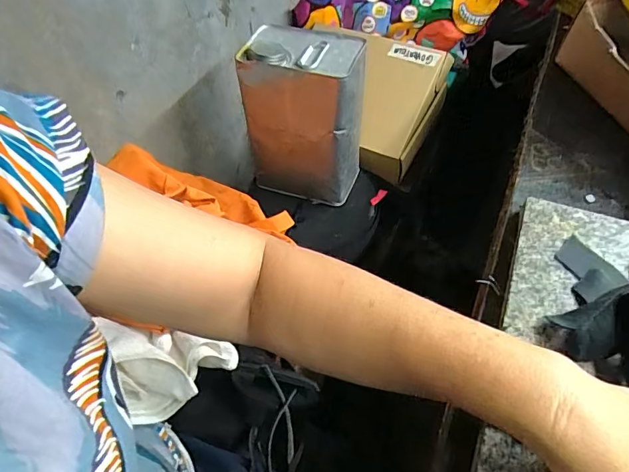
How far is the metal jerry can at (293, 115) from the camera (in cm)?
66.6
